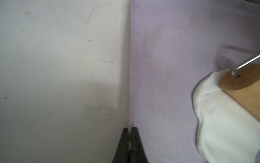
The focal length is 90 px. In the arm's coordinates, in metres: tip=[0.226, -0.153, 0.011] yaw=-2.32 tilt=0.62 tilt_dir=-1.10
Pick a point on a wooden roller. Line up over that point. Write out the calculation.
Wooden roller: pixel (228, 83)
Spot straight below the gripper: (128, 130)
Offset right in the image ≈ 0.122 m
Offset up in the image ≈ 0.047 m
Image right, in the arm's axes = (cos(yaw), sin(yaw)) = (cos(-2.32), sin(-2.32)) = (-0.681, -0.732)
Image up, in the arm's axes = (-sin(yaw), cos(yaw)) = (0.732, -0.681)
Move = offset right * image right + offset up * image up = 0.122 * (-0.681, -0.732) + 0.047 * (0.732, -0.681) = (-0.049, -0.121) m
Goal = tip + move = (0.226, -0.153) + (-0.049, -0.121) = (0.177, -0.274) m
Length of the move = sqrt((-0.049)^2 + (-0.121)^2) = 0.131 m
Already lined up (within 0.02 m)? 0.131 >= 0.02, so no
